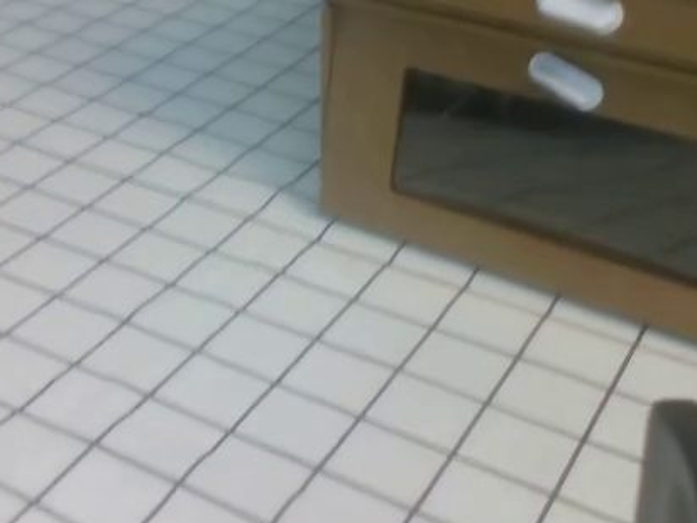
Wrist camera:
Can you tell me which is farther away, the surface at (241,163) or the surface at (552,312)? -> the surface at (241,163)
is the surface at (643,209) closer than 40 in to the camera -> yes
does the camera sit more than 30 in from the surface at (631,385) -> no
Can you measure the surface at (335,181) to the surface at (643,209)? -> 7.1 in
Please report the distance between the lens and the surface at (476,192). -> 22.1 in
